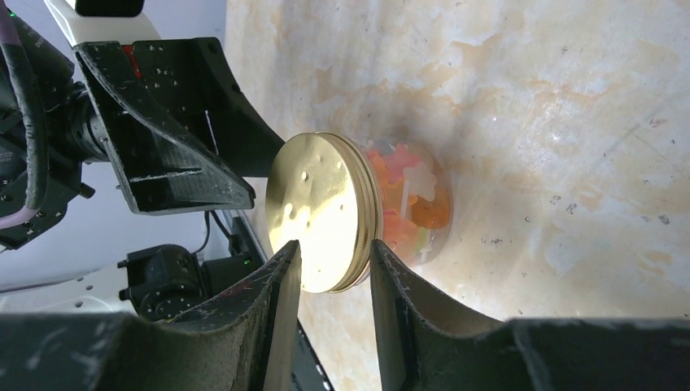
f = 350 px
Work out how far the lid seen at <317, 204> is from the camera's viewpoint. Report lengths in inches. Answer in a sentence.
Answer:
The camera sees the lid seen at <317, 204> at a depth of 6.8 in.
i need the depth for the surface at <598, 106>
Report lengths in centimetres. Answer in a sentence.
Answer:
In camera coordinates, the surface at <598, 106> has a depth of 12.7 cm.
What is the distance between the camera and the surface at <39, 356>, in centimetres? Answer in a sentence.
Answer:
The depth of the surface at <39, 356> is 3.1 cm.
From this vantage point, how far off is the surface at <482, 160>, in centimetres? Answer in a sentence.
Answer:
The range from the camera to the surface at <482, 160> is 17.1 cm.
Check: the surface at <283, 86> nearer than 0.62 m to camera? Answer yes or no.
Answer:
yes
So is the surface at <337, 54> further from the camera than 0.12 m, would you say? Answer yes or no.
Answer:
yes
